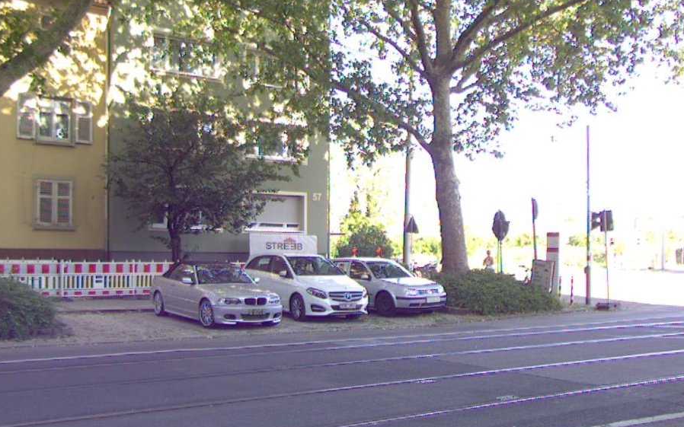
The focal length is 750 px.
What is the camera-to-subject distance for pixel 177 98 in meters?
28.3

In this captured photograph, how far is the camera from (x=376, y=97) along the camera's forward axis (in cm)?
2048

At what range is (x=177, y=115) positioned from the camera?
2652 cm

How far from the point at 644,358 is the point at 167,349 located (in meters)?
6.53

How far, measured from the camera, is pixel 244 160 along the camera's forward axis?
30.7 metres

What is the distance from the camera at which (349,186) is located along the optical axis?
69152 millimetres

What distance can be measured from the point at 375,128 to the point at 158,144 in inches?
323

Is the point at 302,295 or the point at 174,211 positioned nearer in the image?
the point at 302,295

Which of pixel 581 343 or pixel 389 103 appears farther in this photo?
pixel 389 103

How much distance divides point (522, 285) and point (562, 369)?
12502mm

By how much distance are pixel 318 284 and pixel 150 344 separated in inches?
252

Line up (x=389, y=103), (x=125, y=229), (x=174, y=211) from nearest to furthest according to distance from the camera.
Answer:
(x=389, y=103) → (x=174, y=211) → (x=125, y=229)

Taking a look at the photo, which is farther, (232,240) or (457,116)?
(232,240)

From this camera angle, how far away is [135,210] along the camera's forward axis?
91.2ft

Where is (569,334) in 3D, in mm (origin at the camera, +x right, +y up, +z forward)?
(3933, -2031, 13238)

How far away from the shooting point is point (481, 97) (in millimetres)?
26752

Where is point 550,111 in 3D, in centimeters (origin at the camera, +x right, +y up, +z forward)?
(723, 340, 2696)

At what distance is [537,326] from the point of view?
14.5 m

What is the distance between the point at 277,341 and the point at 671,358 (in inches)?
219

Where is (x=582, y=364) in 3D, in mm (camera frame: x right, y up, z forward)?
(3023, -1844, 9625)

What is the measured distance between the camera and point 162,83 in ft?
93.9

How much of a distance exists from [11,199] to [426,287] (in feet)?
50.1

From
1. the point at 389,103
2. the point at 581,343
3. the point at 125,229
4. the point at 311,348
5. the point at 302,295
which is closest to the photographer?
the point at 311,348
